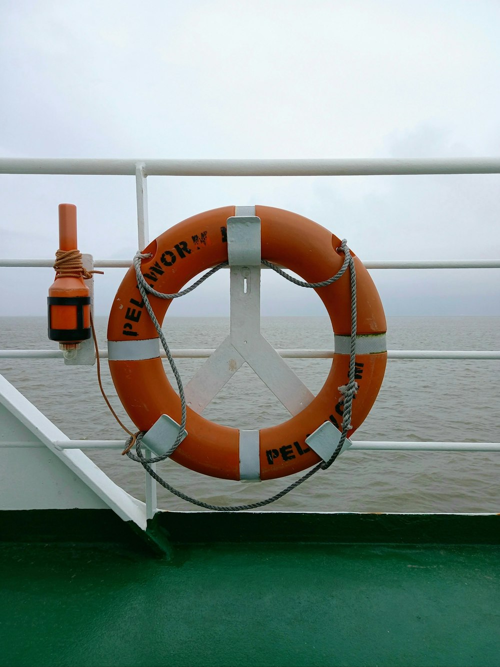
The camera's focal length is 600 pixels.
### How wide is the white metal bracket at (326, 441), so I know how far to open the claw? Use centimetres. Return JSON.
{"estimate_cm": 10.4}

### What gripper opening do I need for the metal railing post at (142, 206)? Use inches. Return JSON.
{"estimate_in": 1.0}

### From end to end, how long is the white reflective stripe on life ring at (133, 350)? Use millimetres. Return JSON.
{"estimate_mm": 140}

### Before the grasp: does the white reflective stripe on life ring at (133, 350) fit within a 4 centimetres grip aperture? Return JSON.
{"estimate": false}

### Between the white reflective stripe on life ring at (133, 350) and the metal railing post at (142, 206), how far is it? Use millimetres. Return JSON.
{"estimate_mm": 388}

